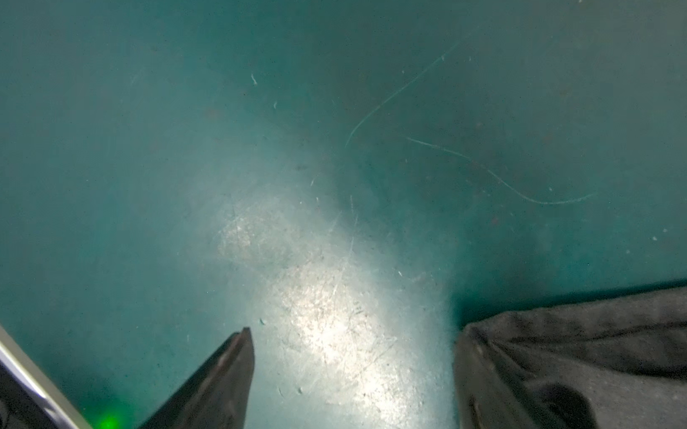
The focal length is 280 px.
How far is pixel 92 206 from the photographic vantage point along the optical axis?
189 mm

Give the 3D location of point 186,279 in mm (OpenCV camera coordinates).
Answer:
(-101, 38, 188)

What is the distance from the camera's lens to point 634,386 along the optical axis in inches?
5.95

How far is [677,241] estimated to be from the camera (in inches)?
5.78

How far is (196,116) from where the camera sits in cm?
17.1

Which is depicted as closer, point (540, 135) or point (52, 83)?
point (540, 135)

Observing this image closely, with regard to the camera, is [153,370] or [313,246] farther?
[153,370]

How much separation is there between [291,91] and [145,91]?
91mm

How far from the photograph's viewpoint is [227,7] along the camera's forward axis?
0.518ft

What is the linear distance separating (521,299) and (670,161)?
104 mm

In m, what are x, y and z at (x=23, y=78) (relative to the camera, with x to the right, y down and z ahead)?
(-0.202, -0.081, 0.182)

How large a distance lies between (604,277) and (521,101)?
104 mm

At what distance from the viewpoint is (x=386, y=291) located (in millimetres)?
172

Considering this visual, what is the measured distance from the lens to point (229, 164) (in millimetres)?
173

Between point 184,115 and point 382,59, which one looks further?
point 184,115

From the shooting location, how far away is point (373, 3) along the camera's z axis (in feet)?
0.483

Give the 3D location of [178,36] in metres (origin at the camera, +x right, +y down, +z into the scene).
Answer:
(-0.097, -0.099, 0.164)

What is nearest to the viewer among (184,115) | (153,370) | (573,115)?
(573,115)

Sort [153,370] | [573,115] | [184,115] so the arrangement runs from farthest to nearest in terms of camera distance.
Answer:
[153,370]
[184,115]
[573,115]

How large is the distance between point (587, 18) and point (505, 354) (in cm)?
17.6

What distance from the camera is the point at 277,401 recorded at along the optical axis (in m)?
0.194

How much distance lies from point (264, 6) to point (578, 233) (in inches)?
8.44

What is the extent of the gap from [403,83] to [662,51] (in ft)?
0.437
